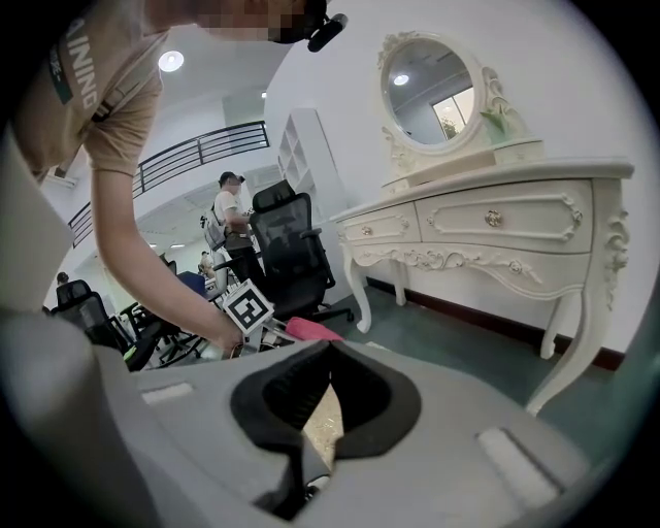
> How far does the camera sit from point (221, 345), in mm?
234 mm
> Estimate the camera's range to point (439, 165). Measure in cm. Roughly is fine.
50 cm
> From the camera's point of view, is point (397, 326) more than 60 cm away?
yes
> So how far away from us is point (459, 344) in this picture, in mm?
645 mm
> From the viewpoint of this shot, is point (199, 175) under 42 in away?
no
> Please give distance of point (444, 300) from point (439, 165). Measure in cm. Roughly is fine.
80 cm
